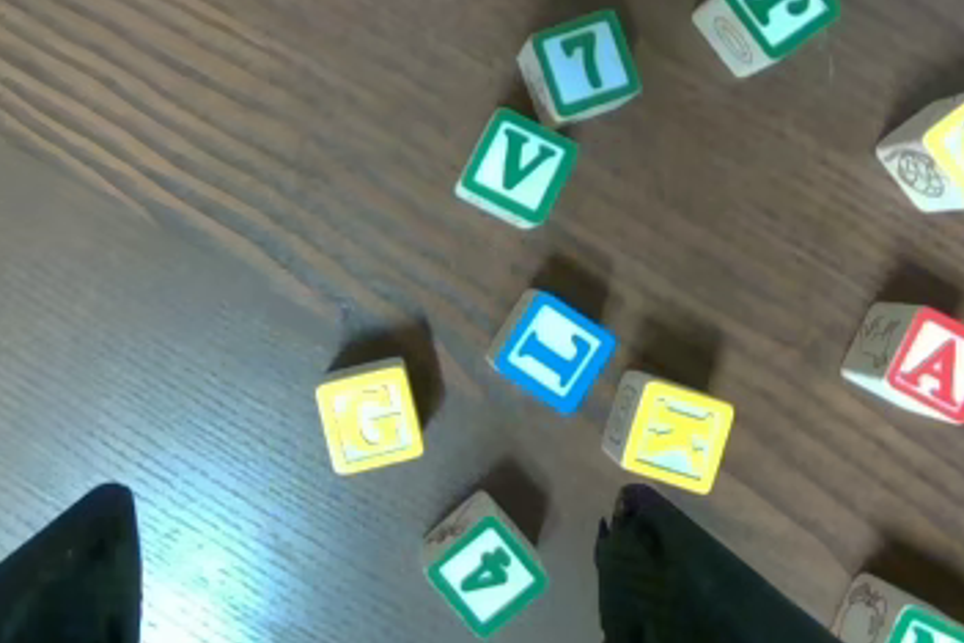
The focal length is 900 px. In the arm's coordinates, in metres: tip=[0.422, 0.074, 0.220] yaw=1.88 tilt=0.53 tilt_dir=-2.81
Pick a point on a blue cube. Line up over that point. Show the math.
Blue cube: pixel (556, 344)
Where the gripper would land: (366, 367)
Offset right in the image: about 0.061 m
Offset up in the image: about 0.008 m
Image right, in the arm's axes = (cos(yaw), sin(yaw)) = (cos(1.88), sin(1.88)) = (-0.304, 0.953)
Image up, in the arm's axes = (-sin(yaw), cos(yaw)) = (-0.953, -0.304)
Move = offset right * image right + offset up * image up = 0.061 * (-0.304, 0.953) + 0.008 * (-0.953, -0.304) = (-0.026, 0.056) m
Target = tip + move = (0.422, 0.074) + (-0.026, 0.056) = (0.396, 0.130) m
Length of the move = sqrt((-0.026)^2 + 0.056^2) = 0.062 m
Lined up to begin with (within 0.02 m)? 0.062 >= 0.02, so no
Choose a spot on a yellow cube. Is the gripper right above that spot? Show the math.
Yellow cube: pixel (372, 430)
Where the gripper would land: (366, 367)
Offset right in the image: about 0.002 m
Offset up in the image: about -0.020 m
Image right, in the arm's axes = (cos(yaw), sin(yaw)) = (cos(1.88), sin(1.88)) = (-0.304, 0.953)
Image up, in the arm's axes = (-sin(yaw), cos(yaw)) = (-0.953, -0.304)
Move = offset right * image right + offset up * image up = 0.002 * (-0.304, 0.953) + (-0.020) * (-0.953, -0.304) = (0.018, 0.008) m
Target = tip + move = (0.422, 0.074) + (0.018, 0.008) = (0.440, 0.082) m
Length of the move = sqrt(0.018^2 + 0.008^2) = 0.01970 m
Lined up (within 0.02 m)? 0.01970 < 0.02, so yes
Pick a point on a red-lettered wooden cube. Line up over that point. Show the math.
Red-lettered wooden cube: pixel (921, 358)
Where the gripper would land: (366, 367)
Offset right in the image: about 0.179 m
Offset up in the image: about 0.005 m
Image right, in the arm's axes = (cos(yaw), sin(yaw)) = (cos(1.88), sin(1.88)) = (-0.304, 0.953)
Image up, in the arm's axes = (-sin(yaw), cos(yaw)) = (-0.953, -0.304)
Move = offset right * image right + offset up * image up = 0.179 * (-0.304, 0.953) + 0.005 * (-0.953, -0.304) = (-0.059, 0.169) m
Target = tip + move = (0.422, 0.074) + (-0.059, 0.169) = (0.363, 0.243) m
Length of the move = sqrt((-0.059)^2 + 0.169^2) = 0.179 m
Lined up to begin with (within 0.02 m)? 0.179 >= 0.02, so no
